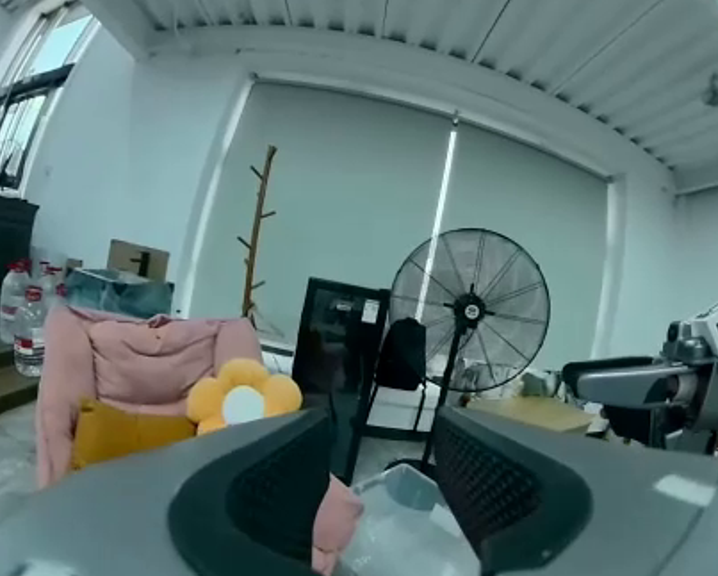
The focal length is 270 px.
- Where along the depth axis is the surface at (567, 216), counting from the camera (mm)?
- 1884 mm
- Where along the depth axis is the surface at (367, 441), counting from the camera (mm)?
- 1668 mm
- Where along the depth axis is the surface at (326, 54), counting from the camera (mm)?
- 1564 mm
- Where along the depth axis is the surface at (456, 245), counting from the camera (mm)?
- 1163 mm
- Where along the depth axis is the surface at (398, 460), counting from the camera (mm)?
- 1454 mm
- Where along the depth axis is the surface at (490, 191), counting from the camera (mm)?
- 1874 mm
